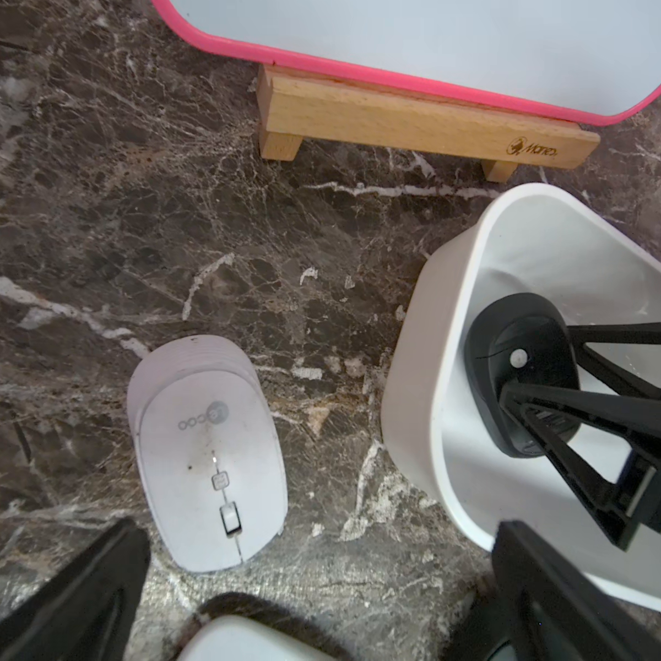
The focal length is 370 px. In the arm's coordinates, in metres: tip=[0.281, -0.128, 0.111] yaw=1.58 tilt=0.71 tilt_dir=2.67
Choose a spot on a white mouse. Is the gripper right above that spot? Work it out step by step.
White mouse: pixel (209, 458)
Spot straight below the gripper: (260, 477)
Gap right in the picture: about -0.022 m
Gap up in the picture: about 0.010 m
Picture right, in the arm's axes = (cos(yaw), sin(yaw)) = (cos(1.58), sin(1.58)) = (-0.009, 1.000)
Picture up, in the arm's axes = (-sin(yaw), cos(yaw)) = (-1.000, -0.009)
Move = gap right * picture right + gap up * picture up = -0.022 * (-0.009, 1.000) + 0.010 * (-1.000, -0.009) = (-0.010, -0.022) m
Goal = tip + move = (0.281, -0.128) + (-0.010, -0.022) = (0.271, -0.150) m
Length of the move = sqrt((-0.010)^2 + (-0.022)^2) = 0.024 m
Lined up (within 0.02 m)? 0.024 >= 0.02, so no
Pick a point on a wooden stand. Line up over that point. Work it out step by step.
Wooden stand: pixel (420, 124)
Spot straight below the gripper: (260, 477)
Gap right in the picture: about 0.063 m
Gap up in the picture: about 0.149 m
Picture right, in the arm's axes = (cos(yaw), sin(yaw)) = (cos(1.58), sin(1.58)) = (-0.009, 1.000)
Picture up, in the arm's axes = (-sin(yaw), cos(yaw)) = (-1.000, -0.009)
Move = gap right * picture right + gap up * picture up = 0.063 * (-0.009, 1.000) + 0.149 * (-1.000, -0.009) = (-0.150, 0.062) m
Goal = tip + move = (0.281, -0.128) + (-0.150, 0.062) = (0.131, -0.066) m
Length of the move = sqrt((-0.150)^2 + 0.062^2) = 0.162 m
Lined up before moving (within 0.02 m)? 0.162 >= 0.02, so no
